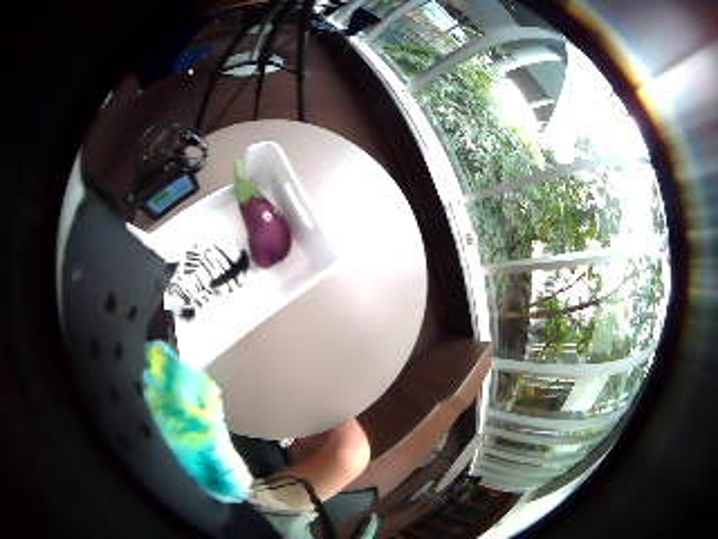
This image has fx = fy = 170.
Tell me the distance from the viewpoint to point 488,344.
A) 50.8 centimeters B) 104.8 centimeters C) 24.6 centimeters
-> B) 104.8 centimeters
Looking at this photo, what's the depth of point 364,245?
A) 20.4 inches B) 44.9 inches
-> A) 20.4 inches
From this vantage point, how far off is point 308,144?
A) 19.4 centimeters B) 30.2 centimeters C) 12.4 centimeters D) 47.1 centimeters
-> D) 47.1 centimeters
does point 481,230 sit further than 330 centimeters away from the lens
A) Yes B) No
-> B) No
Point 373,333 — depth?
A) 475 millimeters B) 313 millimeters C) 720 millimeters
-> A) 475 millimeters
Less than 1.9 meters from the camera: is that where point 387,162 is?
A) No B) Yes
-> B) Yes
